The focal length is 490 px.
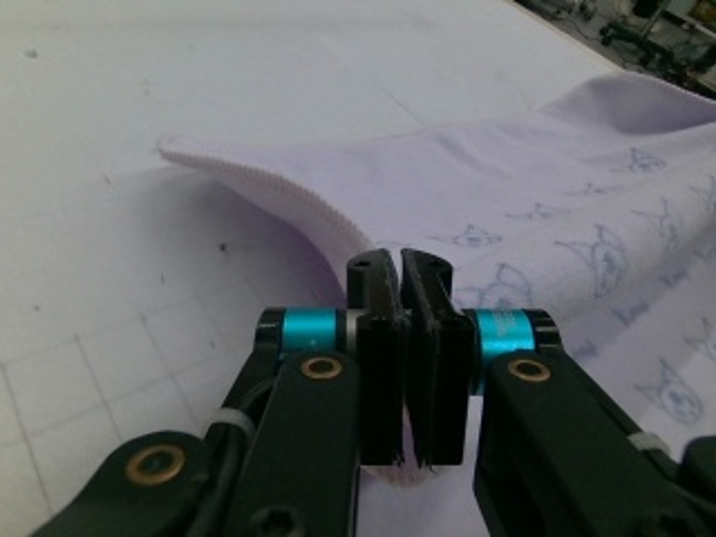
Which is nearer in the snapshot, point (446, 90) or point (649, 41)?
point (446, 90)

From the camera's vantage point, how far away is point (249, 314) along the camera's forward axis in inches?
6.75

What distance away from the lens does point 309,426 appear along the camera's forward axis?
60mm

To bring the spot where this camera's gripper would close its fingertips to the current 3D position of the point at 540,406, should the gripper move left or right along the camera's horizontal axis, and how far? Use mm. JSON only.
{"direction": "right", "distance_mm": 17}

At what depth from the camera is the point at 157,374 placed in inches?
5.77

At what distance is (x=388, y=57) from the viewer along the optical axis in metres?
0.36

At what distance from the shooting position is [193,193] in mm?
204

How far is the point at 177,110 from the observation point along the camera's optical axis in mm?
241

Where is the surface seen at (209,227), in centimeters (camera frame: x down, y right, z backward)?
(-1.7, -6.0, -19.4)

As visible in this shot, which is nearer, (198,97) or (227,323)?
(227,323)

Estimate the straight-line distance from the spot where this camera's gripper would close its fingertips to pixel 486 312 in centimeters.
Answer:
3.1

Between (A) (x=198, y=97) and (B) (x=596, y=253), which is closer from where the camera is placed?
(B) (x=596, y=253)

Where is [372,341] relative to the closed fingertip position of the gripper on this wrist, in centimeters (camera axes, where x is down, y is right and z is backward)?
(0.5, -0.5, 3.1)

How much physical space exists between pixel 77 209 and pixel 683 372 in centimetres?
26.4

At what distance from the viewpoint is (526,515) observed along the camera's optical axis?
67 mm

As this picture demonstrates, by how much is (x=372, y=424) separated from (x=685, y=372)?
20.0 cm

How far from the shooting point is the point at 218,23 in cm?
31.7

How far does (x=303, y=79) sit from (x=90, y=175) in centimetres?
15.2

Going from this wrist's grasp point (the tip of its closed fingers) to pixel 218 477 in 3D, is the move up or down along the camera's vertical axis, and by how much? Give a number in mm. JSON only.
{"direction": "down", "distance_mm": 17}

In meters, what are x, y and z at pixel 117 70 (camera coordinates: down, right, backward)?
(-0.103, -0.125, -0.249)

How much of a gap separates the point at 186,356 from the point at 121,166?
3.84 inches

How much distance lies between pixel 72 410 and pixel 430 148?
20.3 cm

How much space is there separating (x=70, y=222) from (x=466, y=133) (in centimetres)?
21.0

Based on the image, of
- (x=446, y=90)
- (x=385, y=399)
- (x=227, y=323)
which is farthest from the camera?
(x=446, y=90)

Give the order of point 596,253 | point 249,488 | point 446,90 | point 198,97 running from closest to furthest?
point 249,488 < point 596,253 < point 198,97 < point 446,90

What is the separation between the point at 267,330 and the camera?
86 millimetres

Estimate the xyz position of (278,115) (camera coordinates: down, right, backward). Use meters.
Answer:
(-0.084, -0.044, -0.264)
